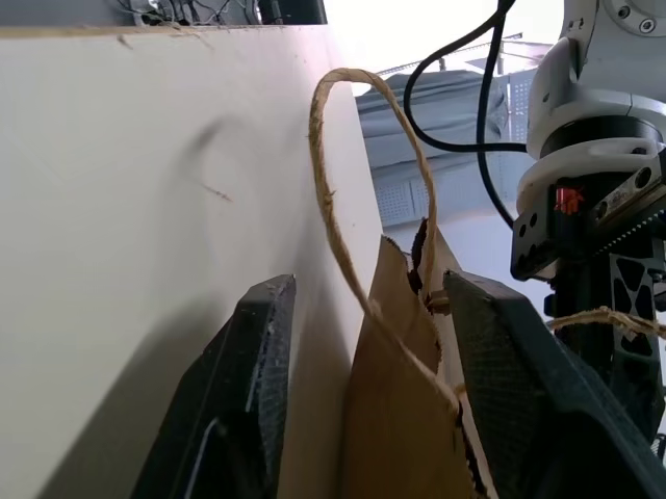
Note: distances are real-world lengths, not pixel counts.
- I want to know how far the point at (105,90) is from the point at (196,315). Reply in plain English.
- Straight-line distance, the point at (105,90) to the point at (196,315): 5.0 cm.
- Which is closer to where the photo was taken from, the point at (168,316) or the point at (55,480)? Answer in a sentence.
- Of the point at (55,480) and the point at (168,316), the one nearer the lens is the point at (55,480).
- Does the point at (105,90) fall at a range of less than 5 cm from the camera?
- No.
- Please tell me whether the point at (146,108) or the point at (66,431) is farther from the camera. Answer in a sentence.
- In this photo, of the point at (146,108) and the point at (66,431), the more distant one is the point at (146,108).
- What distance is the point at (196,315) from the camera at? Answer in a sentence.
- From where the picture was taken, the point at (196,315) is about 9.5 cm away.
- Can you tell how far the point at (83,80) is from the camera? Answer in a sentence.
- By my estimate, the point at (83,80) is 7.4 cm from the camera.
